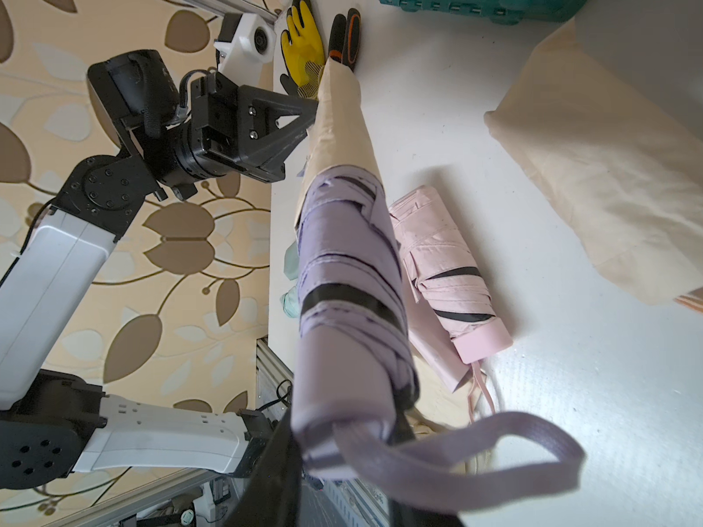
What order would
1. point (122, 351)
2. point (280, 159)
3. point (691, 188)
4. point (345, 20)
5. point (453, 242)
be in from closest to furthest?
point (691, 188), point (453, 242), point (280, 159), point (345, 20), point (122, 351)

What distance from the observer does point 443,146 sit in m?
0.303

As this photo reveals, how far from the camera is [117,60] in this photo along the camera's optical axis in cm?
27.0

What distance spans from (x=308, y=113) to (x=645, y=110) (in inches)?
9.32

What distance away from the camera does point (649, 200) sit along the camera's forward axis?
17.2 centimetres

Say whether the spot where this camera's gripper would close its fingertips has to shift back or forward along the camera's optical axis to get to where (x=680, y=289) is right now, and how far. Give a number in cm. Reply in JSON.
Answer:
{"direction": "forward", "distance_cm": 6.2}

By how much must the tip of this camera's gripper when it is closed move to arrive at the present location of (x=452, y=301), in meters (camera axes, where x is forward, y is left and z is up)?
(0.170, -0.092, 0.018)

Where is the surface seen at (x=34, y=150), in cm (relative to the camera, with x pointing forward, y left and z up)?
(51.3, 57.4, 19.0)

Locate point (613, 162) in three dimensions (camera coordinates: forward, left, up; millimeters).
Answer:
(183, -159, 57)

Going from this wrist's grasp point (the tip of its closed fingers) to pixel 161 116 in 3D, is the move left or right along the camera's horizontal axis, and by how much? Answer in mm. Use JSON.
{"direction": "left", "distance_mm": 191}

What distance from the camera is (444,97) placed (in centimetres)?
29.9

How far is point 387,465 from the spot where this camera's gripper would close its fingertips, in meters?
0.032

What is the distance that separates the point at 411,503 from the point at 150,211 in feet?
2.393

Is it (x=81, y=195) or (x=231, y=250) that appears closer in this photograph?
(x=81, y=195)

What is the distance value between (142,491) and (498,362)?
87.0 centimetres

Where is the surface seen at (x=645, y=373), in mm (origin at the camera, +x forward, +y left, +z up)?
(198, -190, -67)

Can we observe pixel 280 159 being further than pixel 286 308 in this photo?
No

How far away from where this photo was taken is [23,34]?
1.583 feet

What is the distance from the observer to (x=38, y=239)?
0.879 feet

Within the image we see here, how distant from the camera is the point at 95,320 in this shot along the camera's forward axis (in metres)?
0.603

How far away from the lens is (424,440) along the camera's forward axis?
0.081 meters

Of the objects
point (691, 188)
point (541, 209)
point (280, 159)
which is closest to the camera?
point (691, 188)

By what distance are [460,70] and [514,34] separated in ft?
0.161

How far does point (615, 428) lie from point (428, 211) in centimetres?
20.1

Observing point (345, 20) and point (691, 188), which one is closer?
point (691, 188)

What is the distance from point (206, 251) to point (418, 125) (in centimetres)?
58.0

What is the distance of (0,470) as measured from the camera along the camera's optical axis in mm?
274
